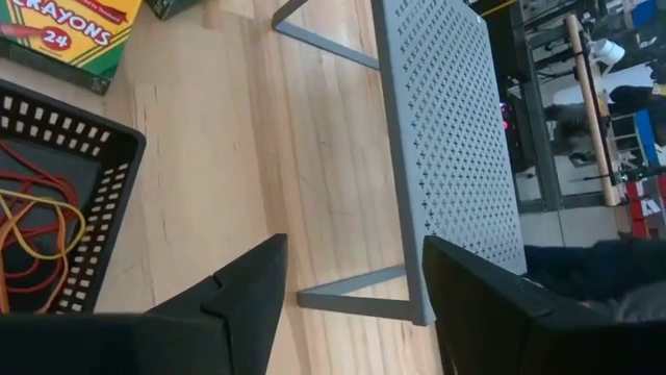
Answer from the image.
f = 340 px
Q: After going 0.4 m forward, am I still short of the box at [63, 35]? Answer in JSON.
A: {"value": false}
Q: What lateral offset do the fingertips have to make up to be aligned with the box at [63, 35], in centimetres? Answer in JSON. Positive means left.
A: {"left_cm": 19.4}
